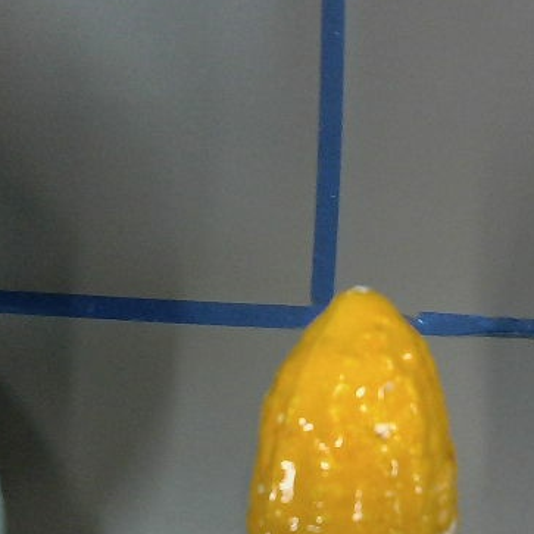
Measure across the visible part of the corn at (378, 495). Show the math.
Physical size ≈ 3.7 cm
Edge pixels: (250, 495), (455, 495)
Size in the image = 455 - 250 = 205 px
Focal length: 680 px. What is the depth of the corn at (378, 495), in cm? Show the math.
Depth = focal length · physical size / size in the image = 680 · 3.7 / 205 = 12.3 cm
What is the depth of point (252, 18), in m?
0.286
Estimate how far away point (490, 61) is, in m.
0.284
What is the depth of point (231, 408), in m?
0.292
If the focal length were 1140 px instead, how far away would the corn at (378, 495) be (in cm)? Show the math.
Depth = focal length · physical size / size in the image = 1140 · 3.7 / 205 = 20.6 cm
